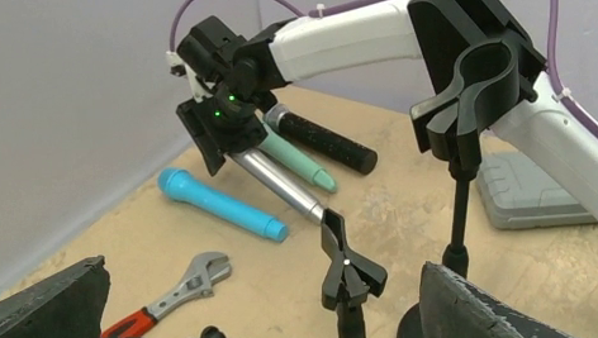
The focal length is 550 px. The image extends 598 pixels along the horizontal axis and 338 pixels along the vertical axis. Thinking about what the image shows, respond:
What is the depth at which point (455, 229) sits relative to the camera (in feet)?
1.600

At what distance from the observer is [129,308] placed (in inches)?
27.16

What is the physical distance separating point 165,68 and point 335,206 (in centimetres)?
37.1

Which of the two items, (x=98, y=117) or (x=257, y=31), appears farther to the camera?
(x=257, y=31)

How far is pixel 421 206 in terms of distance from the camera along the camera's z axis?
769 millimetres

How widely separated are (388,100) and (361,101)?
0.054 meters

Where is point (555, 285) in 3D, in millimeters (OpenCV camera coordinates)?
(302, 137, 637)

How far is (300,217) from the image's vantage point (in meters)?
0.783

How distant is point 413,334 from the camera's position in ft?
1.953

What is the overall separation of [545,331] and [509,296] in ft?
1.914

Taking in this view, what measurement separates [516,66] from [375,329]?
34.8cm

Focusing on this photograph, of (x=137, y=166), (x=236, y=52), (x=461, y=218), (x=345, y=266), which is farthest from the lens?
(x=137, y=166)

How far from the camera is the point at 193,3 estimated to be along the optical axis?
3.001 feet

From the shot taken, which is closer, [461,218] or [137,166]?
[461,218]

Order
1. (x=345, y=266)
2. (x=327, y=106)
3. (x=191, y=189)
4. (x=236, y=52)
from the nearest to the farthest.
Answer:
(x=345, y=266), (x=236, y=52), (x=191, y=189), (x=327, y=106)

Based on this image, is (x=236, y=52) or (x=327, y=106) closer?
(x=236, y=52)

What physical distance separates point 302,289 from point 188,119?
27.5cm

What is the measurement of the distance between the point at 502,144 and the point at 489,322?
81.5 centimetres

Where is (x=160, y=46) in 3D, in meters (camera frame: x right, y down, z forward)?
(-0.225, -0.199, 0.886)

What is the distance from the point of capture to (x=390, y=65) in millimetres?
946

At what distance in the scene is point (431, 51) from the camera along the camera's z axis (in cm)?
48.1

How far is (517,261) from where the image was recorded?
67.1cm

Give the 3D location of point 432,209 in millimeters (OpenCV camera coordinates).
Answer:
(187, 57, 763)
